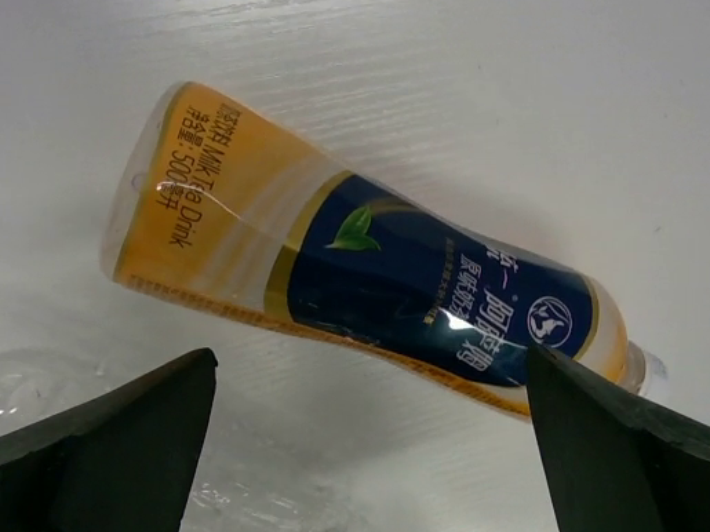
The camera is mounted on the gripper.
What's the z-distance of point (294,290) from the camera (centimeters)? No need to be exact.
16 centimeters

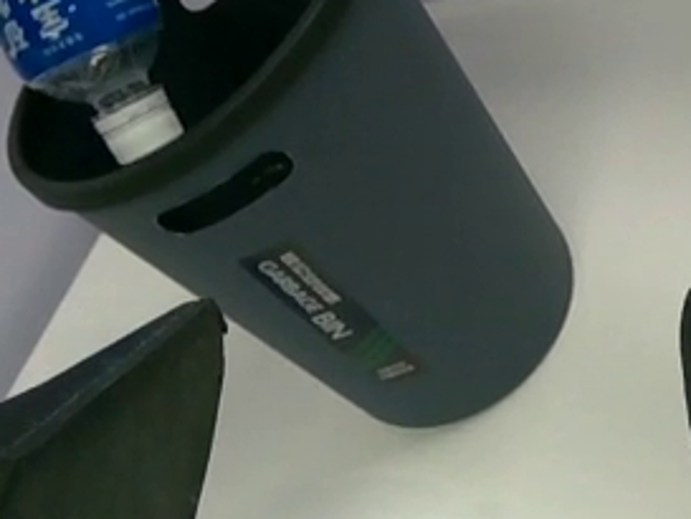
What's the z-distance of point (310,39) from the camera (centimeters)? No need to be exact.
38 centimeters

